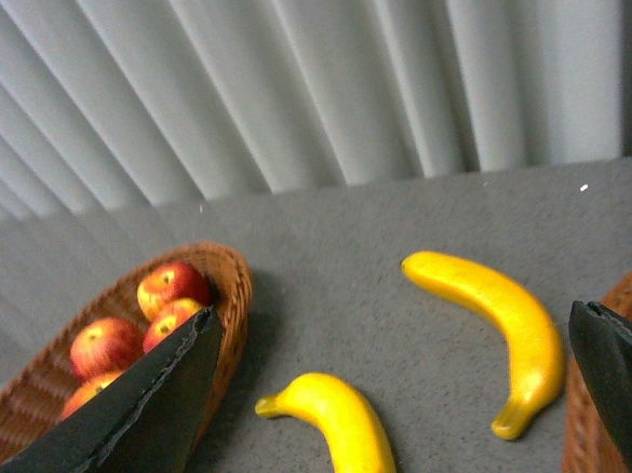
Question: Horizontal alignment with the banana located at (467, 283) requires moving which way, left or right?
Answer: right

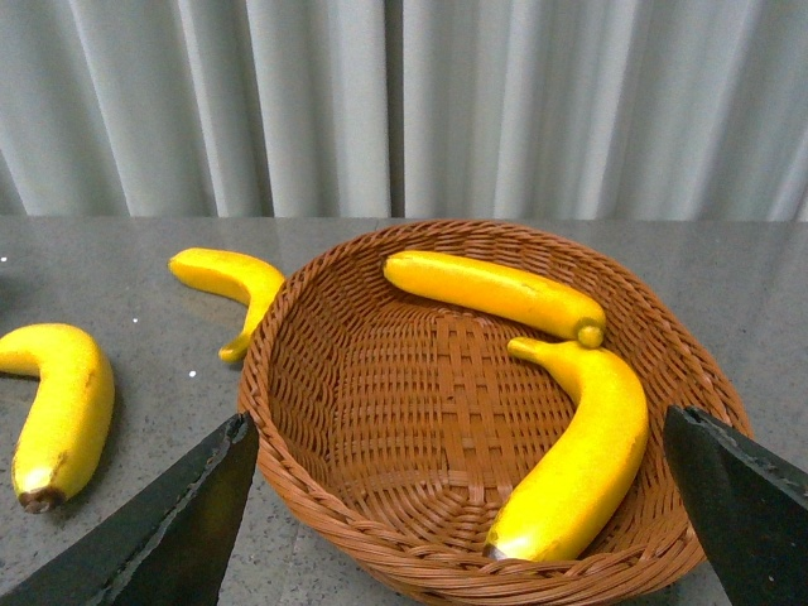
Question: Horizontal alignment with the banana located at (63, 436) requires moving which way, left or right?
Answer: left

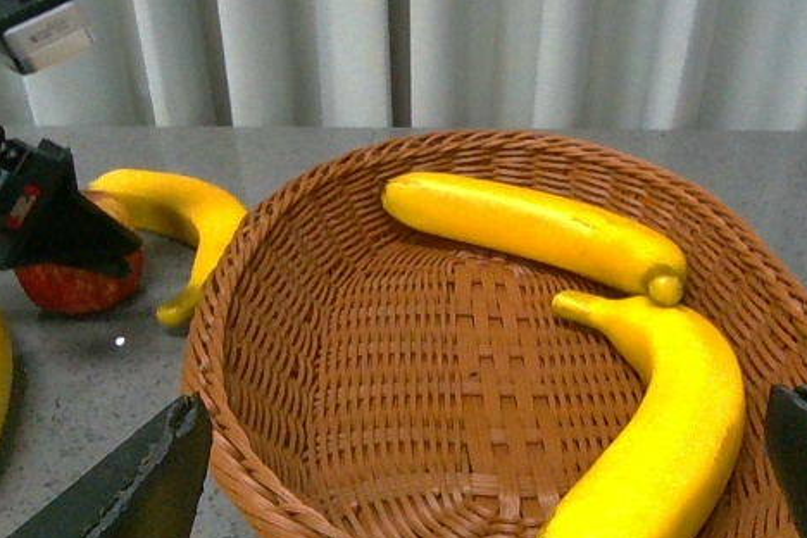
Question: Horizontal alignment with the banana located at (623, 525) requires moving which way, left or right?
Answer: right

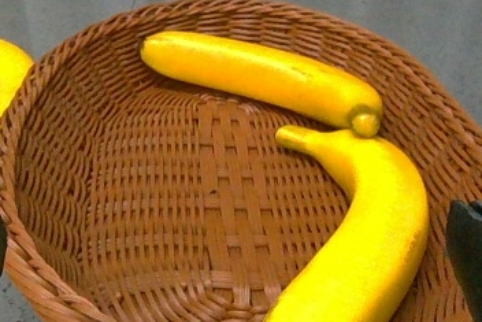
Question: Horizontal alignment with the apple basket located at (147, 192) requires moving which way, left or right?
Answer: left

